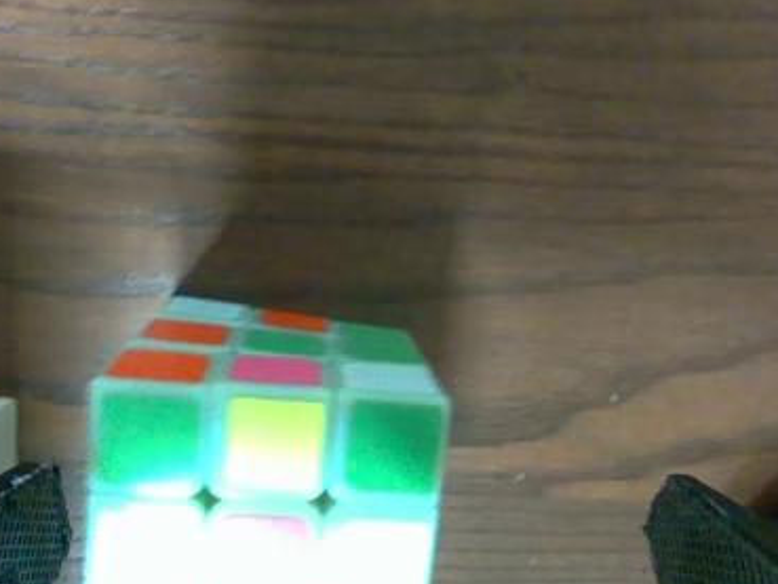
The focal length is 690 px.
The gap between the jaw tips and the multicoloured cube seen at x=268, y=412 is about 21mm.
